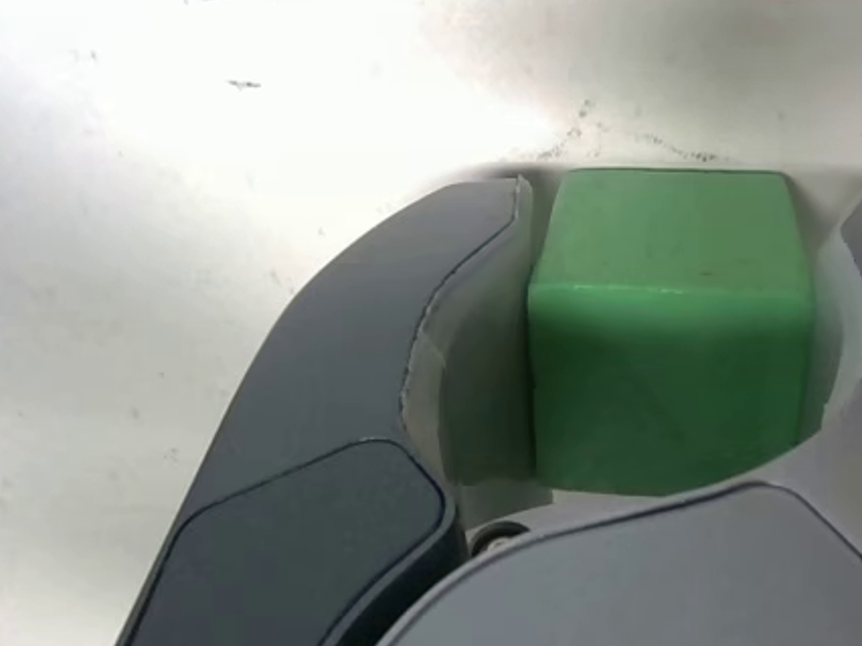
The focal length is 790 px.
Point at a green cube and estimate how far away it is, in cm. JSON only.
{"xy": [668, 294], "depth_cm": 10.9}
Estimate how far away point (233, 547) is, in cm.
6.8
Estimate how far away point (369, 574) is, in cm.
6.5
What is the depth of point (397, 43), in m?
0.140
